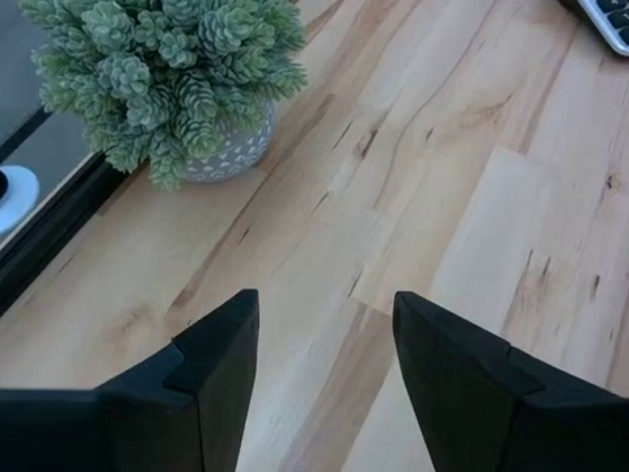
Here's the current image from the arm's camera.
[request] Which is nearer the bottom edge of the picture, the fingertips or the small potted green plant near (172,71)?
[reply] the fingertips
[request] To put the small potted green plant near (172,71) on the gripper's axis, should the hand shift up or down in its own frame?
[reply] up
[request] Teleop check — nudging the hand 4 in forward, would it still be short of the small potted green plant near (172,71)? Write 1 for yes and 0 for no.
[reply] 1
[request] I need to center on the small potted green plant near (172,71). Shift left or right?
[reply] left
